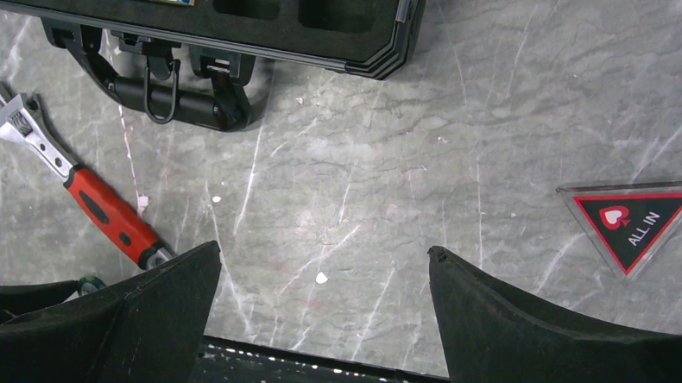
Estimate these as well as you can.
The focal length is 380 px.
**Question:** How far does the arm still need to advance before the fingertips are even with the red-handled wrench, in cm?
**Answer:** Around 19.4 centimeters to go.

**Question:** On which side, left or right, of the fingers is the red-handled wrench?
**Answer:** Left for the red-handled wrench.

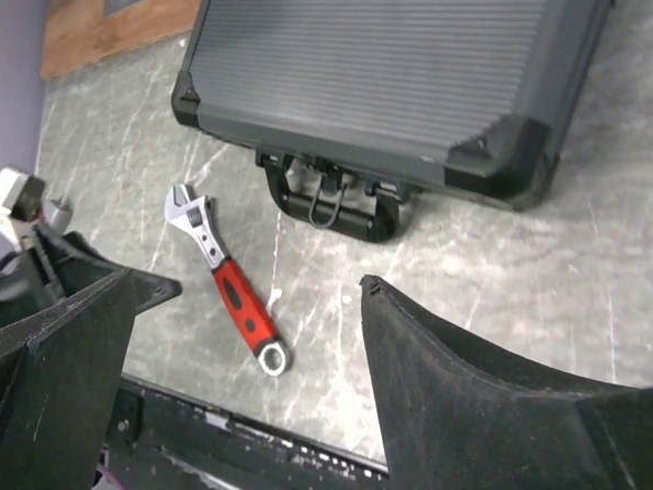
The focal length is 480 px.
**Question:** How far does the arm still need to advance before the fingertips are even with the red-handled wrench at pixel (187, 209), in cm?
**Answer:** Around 28.9 centimeters to go.

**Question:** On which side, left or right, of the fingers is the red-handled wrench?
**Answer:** Left for the red-handled wrench.

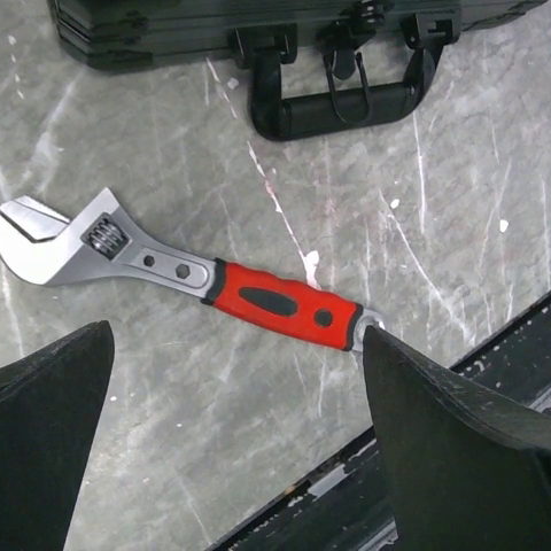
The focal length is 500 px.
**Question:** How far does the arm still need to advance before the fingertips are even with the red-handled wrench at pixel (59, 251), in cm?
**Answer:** Around 9.7 centimeters to go.

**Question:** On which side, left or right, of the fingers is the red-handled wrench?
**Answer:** Left for the red-handled wrench.

